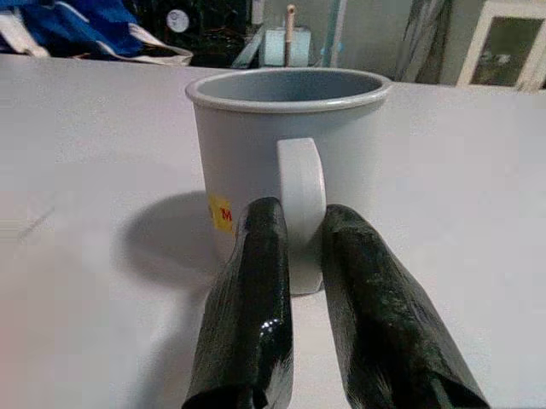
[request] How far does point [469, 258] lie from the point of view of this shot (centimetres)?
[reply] about 18.5cm
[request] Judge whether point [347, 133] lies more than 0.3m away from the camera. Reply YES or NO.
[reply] NO
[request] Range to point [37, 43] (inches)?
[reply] about 24.6in
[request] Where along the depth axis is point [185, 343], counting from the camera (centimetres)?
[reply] about 13.1cm
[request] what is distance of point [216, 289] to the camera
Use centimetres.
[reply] about 6.8cm
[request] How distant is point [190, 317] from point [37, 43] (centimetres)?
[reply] about 70.8cm
